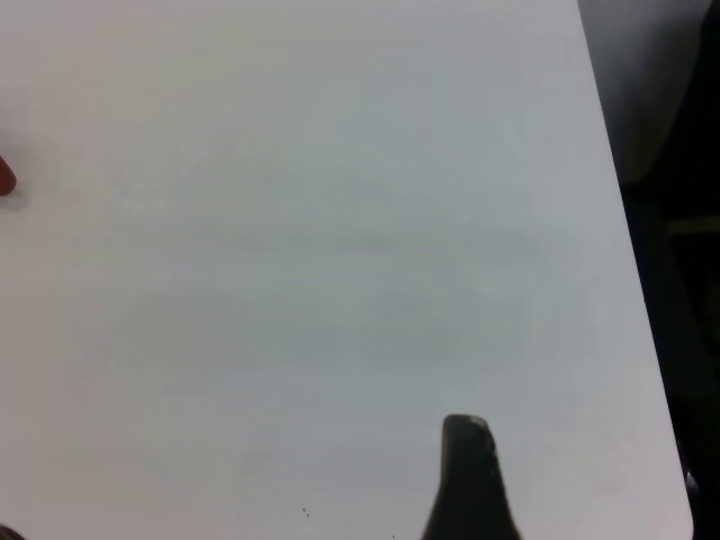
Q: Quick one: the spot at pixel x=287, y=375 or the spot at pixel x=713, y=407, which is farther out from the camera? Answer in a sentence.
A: Between the spot at pixel x=287, y=375 and the spot at pixel x=713, y=407, the one that lies farther from the camera is the spot at pixel x=713, y=407.
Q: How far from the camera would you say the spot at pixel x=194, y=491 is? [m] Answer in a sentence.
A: In this image, the depth of the spot at pixel x=194, y=491 is roughly 0.455 m.
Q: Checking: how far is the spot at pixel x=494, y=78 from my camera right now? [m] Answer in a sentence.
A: Seen from the camera, the spot at pixel x=494, y=78 lies at a depth of 0.643 m.
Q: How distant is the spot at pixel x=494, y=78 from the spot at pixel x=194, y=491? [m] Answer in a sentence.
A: The Euclidean distance from the spot at pixel x=194, y=491 to the spot at pixel x=494, y=78 measures 0.446 m.
